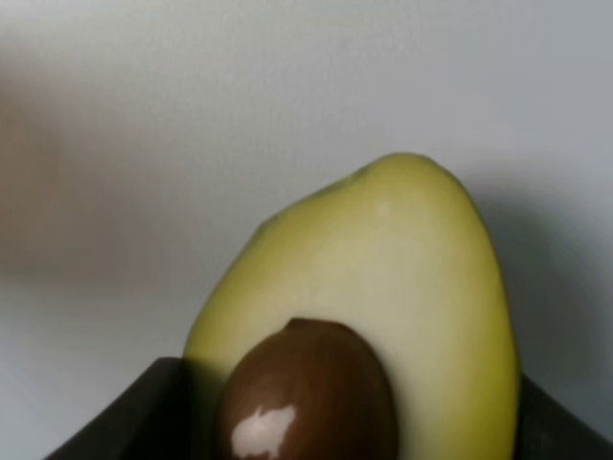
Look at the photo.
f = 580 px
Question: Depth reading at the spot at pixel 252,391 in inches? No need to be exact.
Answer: 3 inches

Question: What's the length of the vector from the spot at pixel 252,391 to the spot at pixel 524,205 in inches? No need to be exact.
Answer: 3 inches

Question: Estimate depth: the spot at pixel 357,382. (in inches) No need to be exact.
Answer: 3 inches

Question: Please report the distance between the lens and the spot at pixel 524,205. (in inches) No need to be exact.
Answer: 5 inches

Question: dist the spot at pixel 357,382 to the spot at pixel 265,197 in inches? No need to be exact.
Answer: 2 inches

